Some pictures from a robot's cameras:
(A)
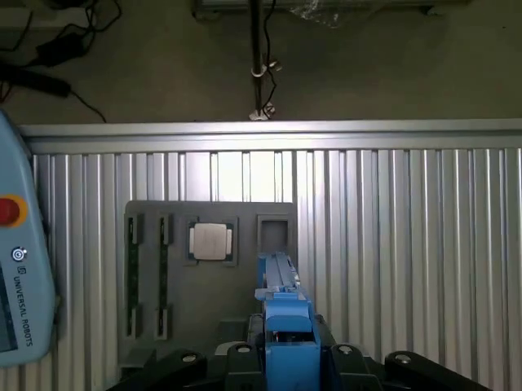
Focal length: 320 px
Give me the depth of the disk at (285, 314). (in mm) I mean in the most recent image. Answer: The disk at (285, 314) sits about 111 mm away.
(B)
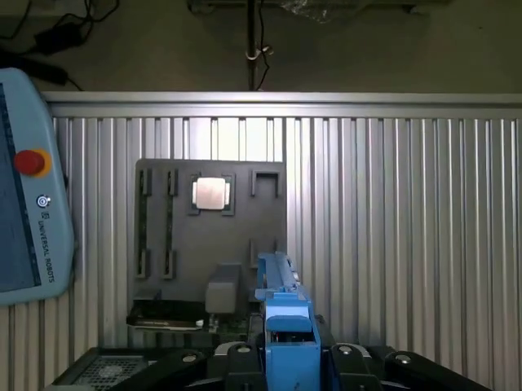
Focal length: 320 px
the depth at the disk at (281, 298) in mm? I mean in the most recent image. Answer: Somewhere near 120 mm.
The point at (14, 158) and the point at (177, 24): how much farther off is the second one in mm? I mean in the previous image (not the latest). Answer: Roughly 903 mm farther from the camera.
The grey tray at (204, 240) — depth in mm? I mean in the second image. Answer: Somewhere near 436 mm.
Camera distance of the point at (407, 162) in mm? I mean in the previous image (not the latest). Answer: That's 400 mm.
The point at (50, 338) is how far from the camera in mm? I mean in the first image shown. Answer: Somewhere near 360 mm.
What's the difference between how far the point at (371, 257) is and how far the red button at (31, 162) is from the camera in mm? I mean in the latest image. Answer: About 71 mm.
